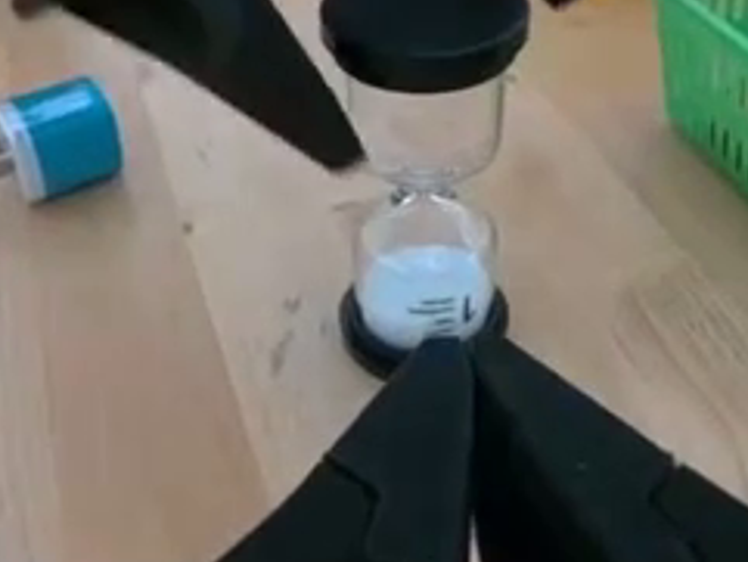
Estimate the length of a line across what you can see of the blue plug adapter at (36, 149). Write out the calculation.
Physical size ≈ 3.5 cm
Opposite edges: (18, 94), (52, 197)
Size in pixels = sqrt((52 - 18)^2 + (197 - 94)^2) = 108 px
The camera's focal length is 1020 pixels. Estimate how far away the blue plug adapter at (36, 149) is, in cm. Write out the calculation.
Depth = focal length * physical size / size in pixels = 1020 * 3.5 / 108 = 33.1 cm
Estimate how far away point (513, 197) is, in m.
0.326
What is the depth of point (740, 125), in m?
0.304
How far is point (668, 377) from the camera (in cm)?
26.5
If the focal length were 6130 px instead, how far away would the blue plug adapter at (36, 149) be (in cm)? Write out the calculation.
Depth = focal length * physical size / size in pixels = 6130 * 3.5 / 108 = 198.7 cm
